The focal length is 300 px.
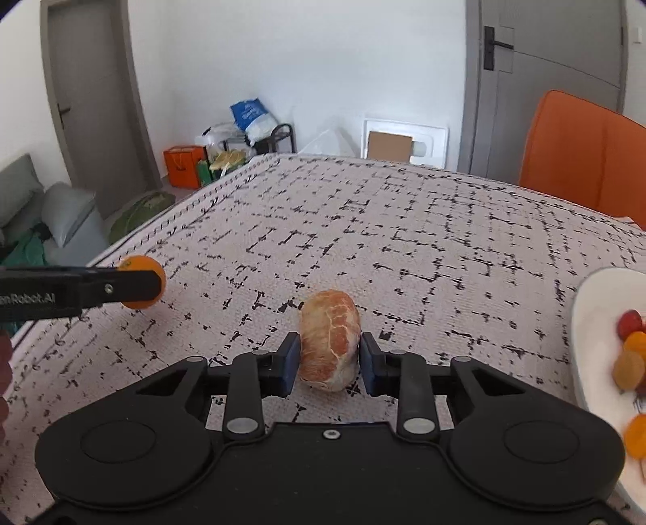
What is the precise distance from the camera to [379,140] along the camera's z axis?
1482 mm

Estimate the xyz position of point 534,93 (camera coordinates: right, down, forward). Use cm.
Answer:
(96.2, -82.4, 99.4)

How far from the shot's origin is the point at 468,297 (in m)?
0.199

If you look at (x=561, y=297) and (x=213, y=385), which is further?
(x=561, y=297)

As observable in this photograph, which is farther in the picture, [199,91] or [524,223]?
[199,91]

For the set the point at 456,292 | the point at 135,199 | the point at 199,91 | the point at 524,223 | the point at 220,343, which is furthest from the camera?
the point at 135,199

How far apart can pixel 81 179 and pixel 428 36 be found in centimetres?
251.5

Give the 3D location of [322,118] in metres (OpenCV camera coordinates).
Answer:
(-0.048, -0.865, 1.592)

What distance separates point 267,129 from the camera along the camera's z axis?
1.616 metres

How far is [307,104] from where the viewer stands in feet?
5.177

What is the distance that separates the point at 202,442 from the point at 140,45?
110.04 inches

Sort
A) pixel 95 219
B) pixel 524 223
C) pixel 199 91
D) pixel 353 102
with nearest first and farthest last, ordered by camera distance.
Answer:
pixel 524 223 < pixel 95 219 < pixel 353 102 < pixel 199 91

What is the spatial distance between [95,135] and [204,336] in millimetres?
2524

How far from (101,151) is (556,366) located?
2.728 m

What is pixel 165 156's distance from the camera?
2.074m

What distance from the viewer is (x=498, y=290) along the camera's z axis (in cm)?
20.2

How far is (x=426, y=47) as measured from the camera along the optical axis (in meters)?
1.118

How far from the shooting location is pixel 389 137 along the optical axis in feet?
4.759

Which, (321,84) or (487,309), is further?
(321,84)

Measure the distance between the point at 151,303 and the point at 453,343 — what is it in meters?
0.194

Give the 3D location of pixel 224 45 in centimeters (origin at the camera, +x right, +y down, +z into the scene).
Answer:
(-70.0, -146.5, 149.7)

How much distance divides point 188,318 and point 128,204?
2603 mm

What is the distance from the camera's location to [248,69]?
61.55 inches
